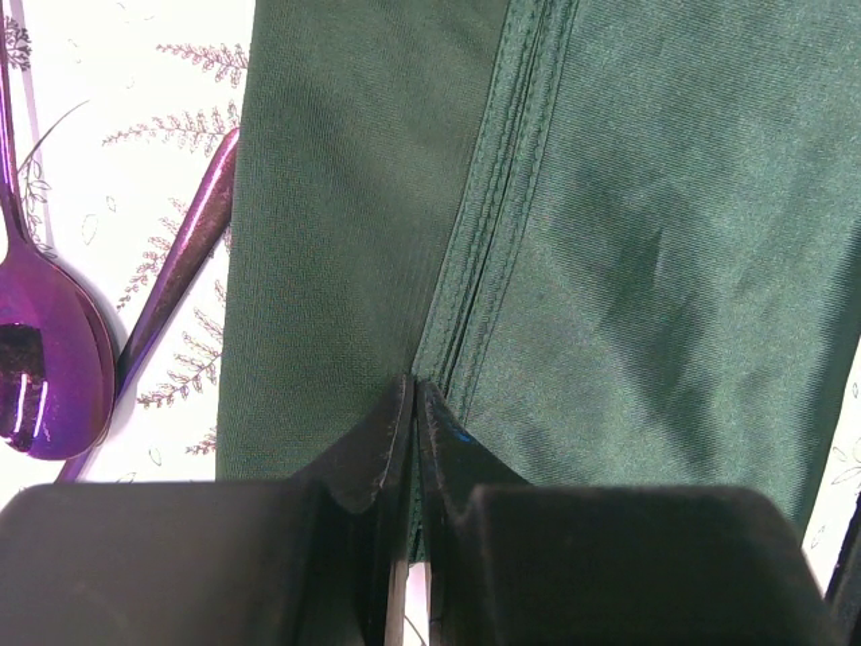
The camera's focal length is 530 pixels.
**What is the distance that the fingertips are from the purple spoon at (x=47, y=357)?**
about 3.8 inches

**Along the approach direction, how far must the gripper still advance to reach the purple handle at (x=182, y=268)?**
about 0.8 inches

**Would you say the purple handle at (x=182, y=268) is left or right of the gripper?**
left

